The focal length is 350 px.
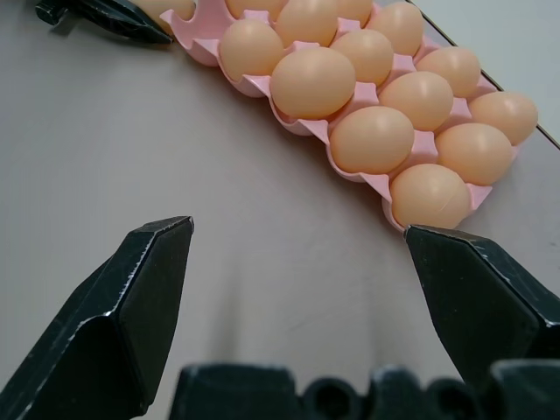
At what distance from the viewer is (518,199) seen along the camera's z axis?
22.4cm

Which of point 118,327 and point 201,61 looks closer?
point 118,327

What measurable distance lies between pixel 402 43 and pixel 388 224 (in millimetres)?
127

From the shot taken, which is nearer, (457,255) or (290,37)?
(457,255)

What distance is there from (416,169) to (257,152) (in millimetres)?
95

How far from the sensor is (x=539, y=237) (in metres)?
0.21

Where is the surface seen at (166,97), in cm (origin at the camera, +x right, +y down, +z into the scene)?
(-7.3, -7.5, 23.2)

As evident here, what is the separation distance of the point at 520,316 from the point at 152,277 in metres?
0.07

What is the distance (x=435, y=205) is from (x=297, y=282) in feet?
0.26

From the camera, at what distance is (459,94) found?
22.2 cm

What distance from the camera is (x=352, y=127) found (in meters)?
0.19

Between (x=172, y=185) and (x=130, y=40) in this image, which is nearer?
(x=172, y=185)

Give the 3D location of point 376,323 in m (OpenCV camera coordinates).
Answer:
(0.051, 0.058, 0.175)

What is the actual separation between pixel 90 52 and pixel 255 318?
0.22m

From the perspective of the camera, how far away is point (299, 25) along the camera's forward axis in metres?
0.22

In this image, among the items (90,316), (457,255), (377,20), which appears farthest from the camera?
(377,20)

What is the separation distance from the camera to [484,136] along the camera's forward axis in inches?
7.58

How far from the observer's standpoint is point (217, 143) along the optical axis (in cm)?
21.8

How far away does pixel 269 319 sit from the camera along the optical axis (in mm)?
169

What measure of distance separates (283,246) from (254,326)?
0.05 metres

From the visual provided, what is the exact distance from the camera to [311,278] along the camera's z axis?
0.18m

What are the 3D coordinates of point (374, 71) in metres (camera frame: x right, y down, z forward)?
(0.060, -0.084, 0.209)

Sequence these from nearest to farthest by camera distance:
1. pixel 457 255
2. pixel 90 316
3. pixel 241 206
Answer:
1. pixel 90 316
2. pixel 457 255
3. pixel 241 206
